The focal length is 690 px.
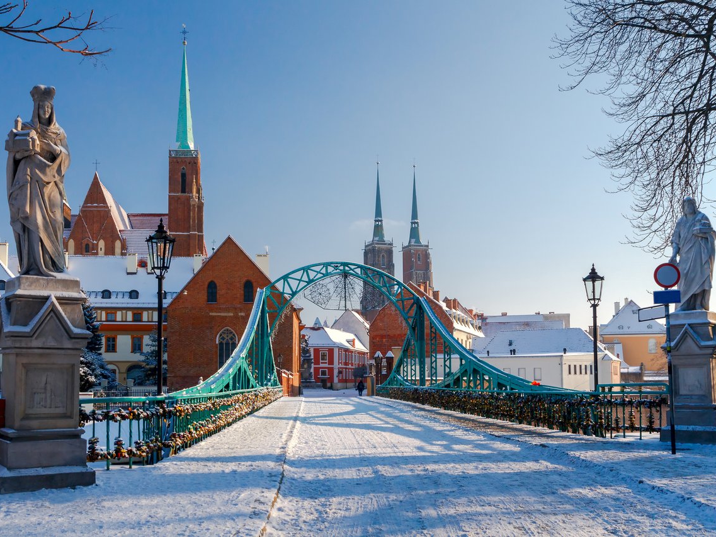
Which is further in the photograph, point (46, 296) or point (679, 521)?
point (46, 296)

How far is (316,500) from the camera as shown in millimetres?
6667

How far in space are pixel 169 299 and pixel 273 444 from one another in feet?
156

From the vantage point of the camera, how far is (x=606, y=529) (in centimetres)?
546

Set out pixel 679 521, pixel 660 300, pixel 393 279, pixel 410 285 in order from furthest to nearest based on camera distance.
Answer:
1. pixel 410 285
2. pixel 393 279
3. pixel 660 300
4. pixel 679 521

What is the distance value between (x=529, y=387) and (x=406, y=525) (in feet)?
41.5

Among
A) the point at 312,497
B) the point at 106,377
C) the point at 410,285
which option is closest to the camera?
the point at 312,497

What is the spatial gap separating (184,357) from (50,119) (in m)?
43.1

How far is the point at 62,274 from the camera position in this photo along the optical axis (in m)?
7.28

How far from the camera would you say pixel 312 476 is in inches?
315

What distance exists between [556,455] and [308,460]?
3.42 meters

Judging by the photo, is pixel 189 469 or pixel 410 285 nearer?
pixel 189 469

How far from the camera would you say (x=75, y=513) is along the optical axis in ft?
18.7

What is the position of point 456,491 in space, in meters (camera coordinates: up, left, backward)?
(-2.27, -1.00, -7.03)

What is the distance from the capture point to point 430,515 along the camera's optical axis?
19.6 ft

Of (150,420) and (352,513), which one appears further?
(150,420)

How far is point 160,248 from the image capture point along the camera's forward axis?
14.0 meters

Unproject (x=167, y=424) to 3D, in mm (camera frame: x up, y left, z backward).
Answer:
(-2231, 2717, -9840)

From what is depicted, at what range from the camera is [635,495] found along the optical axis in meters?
6.68

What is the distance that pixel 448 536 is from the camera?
210 inches

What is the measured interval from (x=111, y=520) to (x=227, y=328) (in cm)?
4451

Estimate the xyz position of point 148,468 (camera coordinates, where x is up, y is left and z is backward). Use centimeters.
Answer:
(-236, 248, -816)

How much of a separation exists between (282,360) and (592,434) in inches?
1519
